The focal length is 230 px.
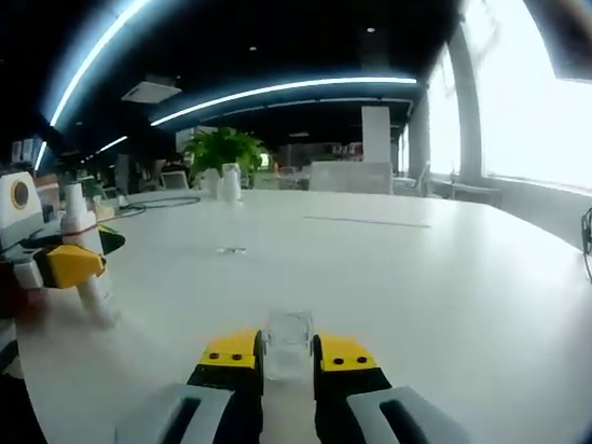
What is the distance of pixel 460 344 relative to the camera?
0.11 m

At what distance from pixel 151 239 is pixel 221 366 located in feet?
1.25

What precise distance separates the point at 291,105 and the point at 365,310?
524.1cm

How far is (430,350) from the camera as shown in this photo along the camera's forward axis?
113 millimetres

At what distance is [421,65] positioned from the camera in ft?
8.80

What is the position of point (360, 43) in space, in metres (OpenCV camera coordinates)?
(0.900, -2.498, 2.391)

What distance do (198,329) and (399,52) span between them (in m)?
3.82

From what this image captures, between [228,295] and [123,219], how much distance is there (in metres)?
0.60

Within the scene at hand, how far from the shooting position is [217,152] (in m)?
0.84

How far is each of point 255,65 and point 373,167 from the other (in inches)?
119.49

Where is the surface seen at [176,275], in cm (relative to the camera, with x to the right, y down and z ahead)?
(-13.6, 6.0, 23.0)

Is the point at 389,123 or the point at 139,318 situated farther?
the point at 389,123

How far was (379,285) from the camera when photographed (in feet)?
0.70

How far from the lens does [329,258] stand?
288mm

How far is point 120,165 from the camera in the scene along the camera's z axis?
420.0 centimetres

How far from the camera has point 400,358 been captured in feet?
0.37

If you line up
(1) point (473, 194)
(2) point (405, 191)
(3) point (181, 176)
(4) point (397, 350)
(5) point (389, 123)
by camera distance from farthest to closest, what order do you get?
(5) point (389, 123), (3) point (181, 176), (2) point (405, 191), (1) point (473, 194), (4) point (397, 350)

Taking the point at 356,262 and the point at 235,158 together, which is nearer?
the point at 356,262

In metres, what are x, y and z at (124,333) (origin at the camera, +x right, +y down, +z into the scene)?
(-0.132, 0.085, 0.124)

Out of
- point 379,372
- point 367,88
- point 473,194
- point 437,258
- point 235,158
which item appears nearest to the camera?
point 379,372

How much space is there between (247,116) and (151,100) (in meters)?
2.33

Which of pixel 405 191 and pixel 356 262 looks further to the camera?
pixel 405 191

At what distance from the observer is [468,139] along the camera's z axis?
1.79m
